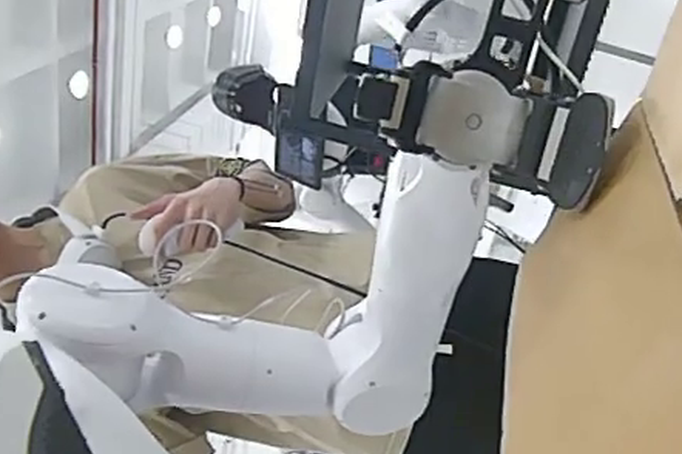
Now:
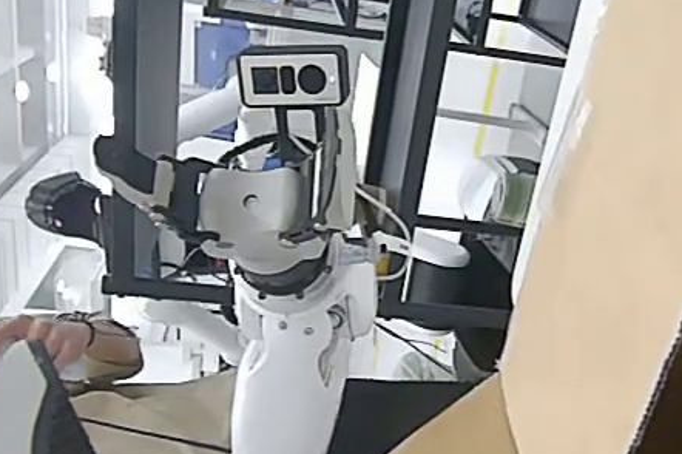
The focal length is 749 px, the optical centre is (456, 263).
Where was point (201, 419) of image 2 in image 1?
[342, 264]
